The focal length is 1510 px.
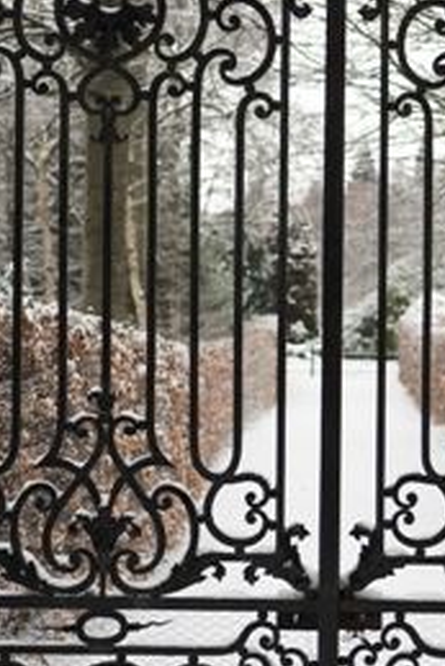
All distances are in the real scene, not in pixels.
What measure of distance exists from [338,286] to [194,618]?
5.07m

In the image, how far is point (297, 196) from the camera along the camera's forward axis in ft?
123

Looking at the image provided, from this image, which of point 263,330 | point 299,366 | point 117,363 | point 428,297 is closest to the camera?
point 428,297

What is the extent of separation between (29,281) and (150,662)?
45.4ft

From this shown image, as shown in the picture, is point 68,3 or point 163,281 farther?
point 163,281

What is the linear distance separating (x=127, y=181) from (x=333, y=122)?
7.80m

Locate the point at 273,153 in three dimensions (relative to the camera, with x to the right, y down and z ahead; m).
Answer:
(0.60, -2.11, 17.69)

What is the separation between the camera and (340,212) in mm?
4653

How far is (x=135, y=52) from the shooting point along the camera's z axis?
461 centimetres

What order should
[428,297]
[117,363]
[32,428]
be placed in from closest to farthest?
[428,297] → [32,428] → [117,363]

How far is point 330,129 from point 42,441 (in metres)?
3.29

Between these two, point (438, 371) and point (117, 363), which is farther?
point (438, 371)

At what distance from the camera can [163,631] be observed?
8.46 m

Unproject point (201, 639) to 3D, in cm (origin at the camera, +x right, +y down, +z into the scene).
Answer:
(-12, 190, 953)

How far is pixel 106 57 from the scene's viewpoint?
473 centimetres

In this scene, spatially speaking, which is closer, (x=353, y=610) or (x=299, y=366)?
(x=353, y=610)

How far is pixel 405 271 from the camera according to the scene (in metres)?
32.4

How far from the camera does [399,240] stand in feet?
105

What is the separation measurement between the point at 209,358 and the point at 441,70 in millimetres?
10496

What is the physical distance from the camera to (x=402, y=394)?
28817 millimetres

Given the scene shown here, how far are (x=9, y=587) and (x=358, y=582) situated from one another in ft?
9.04

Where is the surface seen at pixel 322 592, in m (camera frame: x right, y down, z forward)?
(0.31, 0.80, 4.68)

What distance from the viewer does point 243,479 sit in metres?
4.66
